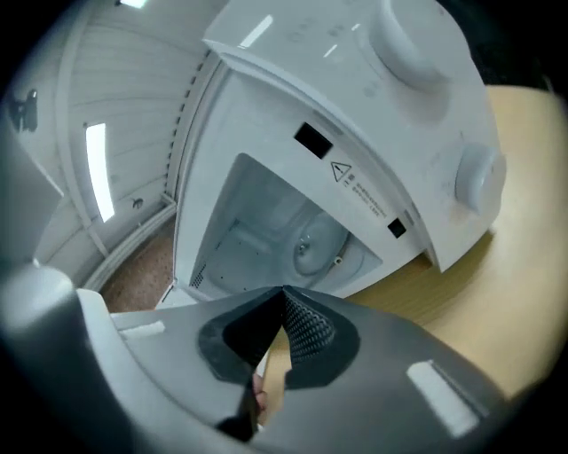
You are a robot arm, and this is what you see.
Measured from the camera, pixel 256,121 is 68 mm away.
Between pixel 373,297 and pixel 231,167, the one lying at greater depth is pixel 373,297.
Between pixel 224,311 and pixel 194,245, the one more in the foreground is pixel 224,311.
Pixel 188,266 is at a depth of 166 mm.
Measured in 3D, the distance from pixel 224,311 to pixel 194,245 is 105 mm.
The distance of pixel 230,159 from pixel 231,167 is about 6 mm.
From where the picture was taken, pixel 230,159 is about 83 mm away.
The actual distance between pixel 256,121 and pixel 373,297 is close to 232 mm.
